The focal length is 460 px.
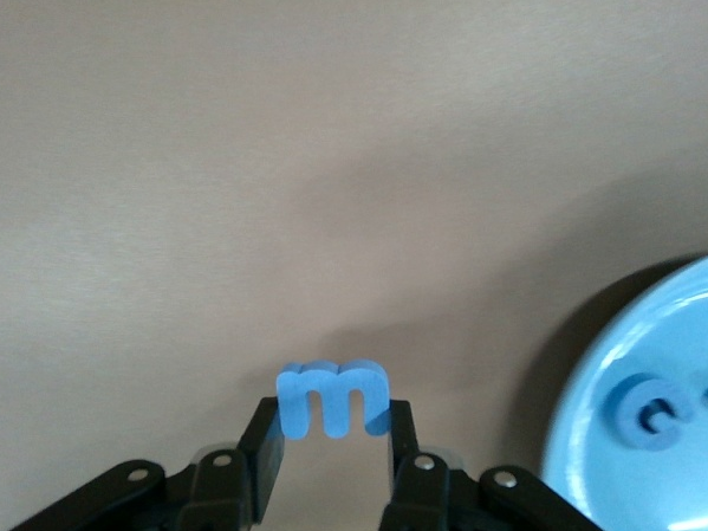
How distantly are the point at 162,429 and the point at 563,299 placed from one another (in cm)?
18.0

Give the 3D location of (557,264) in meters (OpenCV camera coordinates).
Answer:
(0.087, -0.001, 0.193)

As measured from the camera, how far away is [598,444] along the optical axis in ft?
0.65

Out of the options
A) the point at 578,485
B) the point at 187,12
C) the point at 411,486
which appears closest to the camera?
the point at 411,486

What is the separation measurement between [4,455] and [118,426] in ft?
0.16

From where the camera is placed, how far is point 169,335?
19.0cm

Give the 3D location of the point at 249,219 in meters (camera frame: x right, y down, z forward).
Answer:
(-0.042, -0.019, 0.185)

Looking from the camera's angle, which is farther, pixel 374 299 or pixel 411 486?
pixel 374 299

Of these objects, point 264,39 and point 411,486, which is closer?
point 411,486

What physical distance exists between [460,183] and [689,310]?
0.369ft

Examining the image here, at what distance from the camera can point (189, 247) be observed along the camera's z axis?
7.31 inches

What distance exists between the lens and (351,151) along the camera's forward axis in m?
0.18

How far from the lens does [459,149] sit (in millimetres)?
185

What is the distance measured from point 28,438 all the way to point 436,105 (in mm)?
217

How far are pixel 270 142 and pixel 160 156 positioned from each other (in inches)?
1.71

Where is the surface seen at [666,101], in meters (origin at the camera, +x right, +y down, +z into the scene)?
(0.130, -0.068, 0.186)

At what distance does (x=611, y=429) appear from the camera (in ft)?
0.65

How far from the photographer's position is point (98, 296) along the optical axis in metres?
0.19

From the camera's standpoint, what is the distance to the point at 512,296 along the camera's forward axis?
19.3 centimetres

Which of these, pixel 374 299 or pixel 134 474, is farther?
pixel 374 299

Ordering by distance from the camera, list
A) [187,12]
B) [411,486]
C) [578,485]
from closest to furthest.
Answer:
[411,486]
[187,12]
[578,485]

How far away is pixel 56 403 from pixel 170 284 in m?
0.07

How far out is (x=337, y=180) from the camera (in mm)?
185
